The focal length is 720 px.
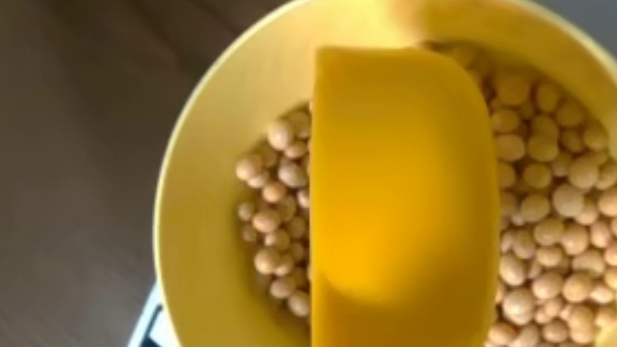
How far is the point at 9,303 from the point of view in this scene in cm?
31.1

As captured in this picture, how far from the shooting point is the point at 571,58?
0.144 m

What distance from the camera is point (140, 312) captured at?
0.928 ft

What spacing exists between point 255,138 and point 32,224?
6.19 inches

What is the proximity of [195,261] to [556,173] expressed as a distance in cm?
9.0

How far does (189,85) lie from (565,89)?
0.142 m

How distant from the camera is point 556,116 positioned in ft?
0.556

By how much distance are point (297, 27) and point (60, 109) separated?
0.529 ft

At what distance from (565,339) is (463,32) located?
0.079 metres

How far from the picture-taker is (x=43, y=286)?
0.992 ft

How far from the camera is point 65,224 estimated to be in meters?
0.294

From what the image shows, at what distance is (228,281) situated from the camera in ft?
0.615

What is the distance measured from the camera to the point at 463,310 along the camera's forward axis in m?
0.118

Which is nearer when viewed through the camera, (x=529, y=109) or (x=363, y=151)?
(x=363, y=151)

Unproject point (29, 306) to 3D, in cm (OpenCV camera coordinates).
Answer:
(-12.0, 5.7, 30.7)

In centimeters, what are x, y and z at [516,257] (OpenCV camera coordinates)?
(5.0, 2.0, 17.3)

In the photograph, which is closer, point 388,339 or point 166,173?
point 388,339

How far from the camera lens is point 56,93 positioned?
289 mm

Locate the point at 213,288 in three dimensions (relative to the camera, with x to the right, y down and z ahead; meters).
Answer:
(-0.025, 0.030, 0.184)

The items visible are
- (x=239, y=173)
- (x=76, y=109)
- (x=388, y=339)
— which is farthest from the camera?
(x=76, y=109)

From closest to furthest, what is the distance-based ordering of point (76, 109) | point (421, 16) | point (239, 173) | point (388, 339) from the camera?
point (388, 339) < point (421, 16) < point (239, 173) < point (76, 109)

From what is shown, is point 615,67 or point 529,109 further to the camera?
point 529,109

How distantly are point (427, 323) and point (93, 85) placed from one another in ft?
0.666
